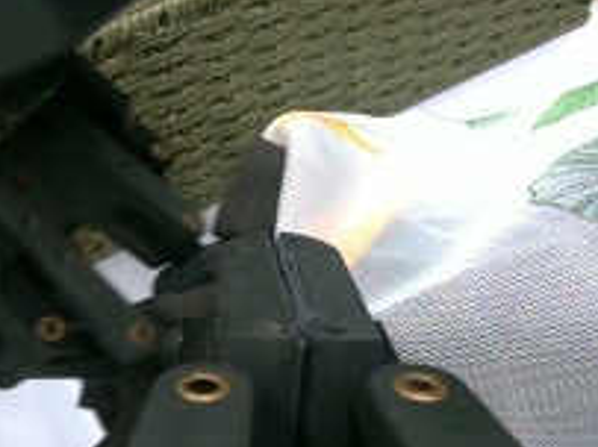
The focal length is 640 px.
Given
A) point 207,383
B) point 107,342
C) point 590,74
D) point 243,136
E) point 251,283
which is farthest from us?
point 590,74

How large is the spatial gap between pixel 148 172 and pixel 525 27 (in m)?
0.322

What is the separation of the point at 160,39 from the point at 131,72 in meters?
0.018

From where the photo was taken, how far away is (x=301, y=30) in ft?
1.025

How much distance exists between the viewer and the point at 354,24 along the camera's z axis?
13.02 inches

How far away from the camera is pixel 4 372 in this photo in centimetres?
12.1

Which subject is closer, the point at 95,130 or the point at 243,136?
the point at 95,130

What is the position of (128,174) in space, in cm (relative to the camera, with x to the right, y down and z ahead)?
(-4.4, -1.3, 16.1)

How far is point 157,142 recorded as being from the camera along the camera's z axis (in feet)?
0.582

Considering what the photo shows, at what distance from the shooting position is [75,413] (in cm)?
26.9

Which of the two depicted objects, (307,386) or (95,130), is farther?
(95,130)

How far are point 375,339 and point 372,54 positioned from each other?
0.289 m

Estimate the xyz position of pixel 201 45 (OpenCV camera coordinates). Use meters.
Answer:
(-0.044, -0.079, 0.283)

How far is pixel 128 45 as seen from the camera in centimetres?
26.1

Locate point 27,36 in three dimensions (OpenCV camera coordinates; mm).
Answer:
(-45, -31, 102)

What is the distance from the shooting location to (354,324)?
0.084m

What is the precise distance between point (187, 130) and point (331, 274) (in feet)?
0.722

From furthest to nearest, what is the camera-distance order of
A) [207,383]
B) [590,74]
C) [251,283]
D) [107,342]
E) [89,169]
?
1. [590,74]
2. [89,169]
3. [107,342]
4. [251,283]
5. [207,383]

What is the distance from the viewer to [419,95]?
0.393m

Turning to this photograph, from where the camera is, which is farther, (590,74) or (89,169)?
(590,74)

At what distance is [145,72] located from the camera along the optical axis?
27.3cm

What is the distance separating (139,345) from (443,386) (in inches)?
3.03
